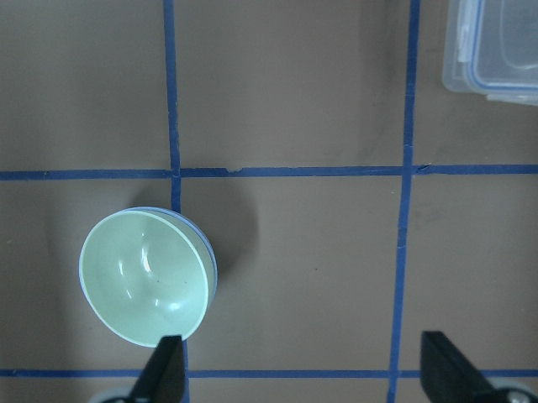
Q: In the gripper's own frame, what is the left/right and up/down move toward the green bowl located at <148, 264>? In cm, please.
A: The gripper should go 14.9 cm left and 4.3 cm down.
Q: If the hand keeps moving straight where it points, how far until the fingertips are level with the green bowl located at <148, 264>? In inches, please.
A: About 10.7 in.
